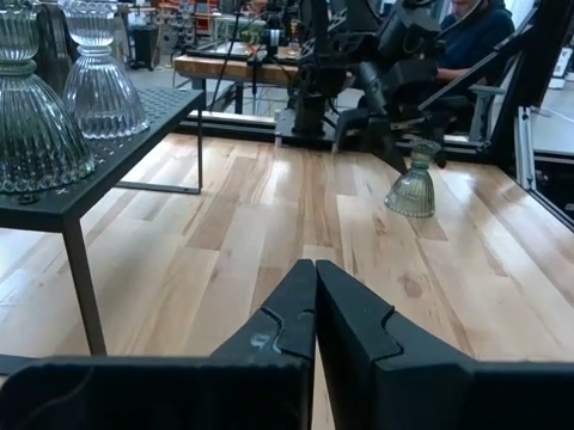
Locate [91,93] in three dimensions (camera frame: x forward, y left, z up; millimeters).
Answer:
(285, 146, 91)

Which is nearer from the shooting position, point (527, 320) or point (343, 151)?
point (527, 320)

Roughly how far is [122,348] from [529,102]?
783mm

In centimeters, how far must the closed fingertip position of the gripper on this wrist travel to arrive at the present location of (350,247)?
33.5

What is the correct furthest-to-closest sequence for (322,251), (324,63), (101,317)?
(324,63) > (322,251) > (101,317)

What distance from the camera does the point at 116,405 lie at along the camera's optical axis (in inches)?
1.40

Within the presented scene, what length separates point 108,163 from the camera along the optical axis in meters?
0.252

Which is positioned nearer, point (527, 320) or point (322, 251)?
point (527, 320)

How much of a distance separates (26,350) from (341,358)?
0.295 metres

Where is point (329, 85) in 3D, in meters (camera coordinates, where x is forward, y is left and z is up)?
(0.682, -0.074, 0.228)

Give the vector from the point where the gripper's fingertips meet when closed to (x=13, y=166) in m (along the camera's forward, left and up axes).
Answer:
(0.096, 0.156, 0.046)

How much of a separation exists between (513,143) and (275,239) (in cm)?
56.7

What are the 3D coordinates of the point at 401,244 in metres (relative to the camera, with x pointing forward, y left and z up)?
(0.454, -0.133, -0.034)

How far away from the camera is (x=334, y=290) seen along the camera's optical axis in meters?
0.084

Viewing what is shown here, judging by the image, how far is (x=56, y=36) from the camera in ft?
0.973

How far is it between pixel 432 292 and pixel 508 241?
0.549ft

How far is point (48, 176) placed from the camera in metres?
0.213

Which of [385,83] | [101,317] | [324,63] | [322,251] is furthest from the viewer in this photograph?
[324,63]

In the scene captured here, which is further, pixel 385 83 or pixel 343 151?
pixel 343 151

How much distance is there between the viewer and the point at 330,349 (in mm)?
83

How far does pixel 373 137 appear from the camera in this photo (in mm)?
539

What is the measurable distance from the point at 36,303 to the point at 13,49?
213 mm

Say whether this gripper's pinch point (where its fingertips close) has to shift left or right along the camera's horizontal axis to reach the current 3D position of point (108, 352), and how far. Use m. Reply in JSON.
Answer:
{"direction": "left", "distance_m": 0.141}

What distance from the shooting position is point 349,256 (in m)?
0.423

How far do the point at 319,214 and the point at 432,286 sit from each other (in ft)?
0.551

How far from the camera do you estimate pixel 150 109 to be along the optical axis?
369mm

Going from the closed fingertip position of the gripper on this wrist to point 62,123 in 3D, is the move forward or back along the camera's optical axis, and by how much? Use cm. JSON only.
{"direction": "forward", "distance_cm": 11.5}
